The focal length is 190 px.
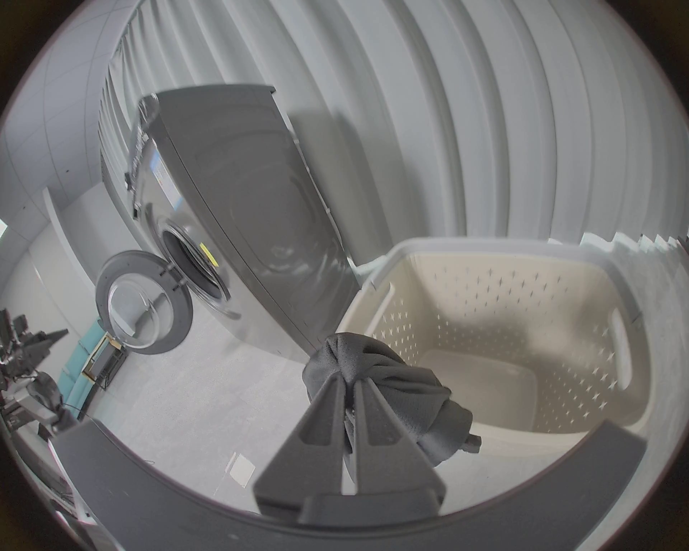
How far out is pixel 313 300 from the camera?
54.8cm

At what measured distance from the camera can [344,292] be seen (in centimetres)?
70.7

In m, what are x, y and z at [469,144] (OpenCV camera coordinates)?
(0.419, -0.440, 0.479)

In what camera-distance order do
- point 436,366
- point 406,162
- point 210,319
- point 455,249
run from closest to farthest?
point 455,249
point 436,366
point 406,162
point 210,319

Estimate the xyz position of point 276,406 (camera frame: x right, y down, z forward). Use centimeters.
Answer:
(-23.5, 44.7, 52.8)

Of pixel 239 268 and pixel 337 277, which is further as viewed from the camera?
pixel 337 277

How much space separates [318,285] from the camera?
575 mm

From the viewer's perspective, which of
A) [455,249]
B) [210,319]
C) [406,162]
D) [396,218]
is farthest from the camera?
[210,319]

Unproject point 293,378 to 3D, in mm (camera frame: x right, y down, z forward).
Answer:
(-189, 373, 599)

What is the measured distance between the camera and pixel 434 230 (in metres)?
0.74

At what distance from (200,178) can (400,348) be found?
0.53 meters

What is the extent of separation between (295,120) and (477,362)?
39.34 inches

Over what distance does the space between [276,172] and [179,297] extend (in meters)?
0.62

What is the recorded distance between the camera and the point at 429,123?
46.7 centimetres

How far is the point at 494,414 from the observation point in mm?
302

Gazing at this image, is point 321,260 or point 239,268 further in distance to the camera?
point 321,260

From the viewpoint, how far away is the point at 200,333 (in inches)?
43.32

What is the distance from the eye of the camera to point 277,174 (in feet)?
1.46

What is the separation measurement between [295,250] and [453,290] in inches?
15.71

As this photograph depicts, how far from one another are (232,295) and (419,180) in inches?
29.54

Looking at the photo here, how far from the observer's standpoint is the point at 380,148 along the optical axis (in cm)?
59.5

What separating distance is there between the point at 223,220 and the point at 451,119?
0.74 m

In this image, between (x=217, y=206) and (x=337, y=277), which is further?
(x=337, y=277)
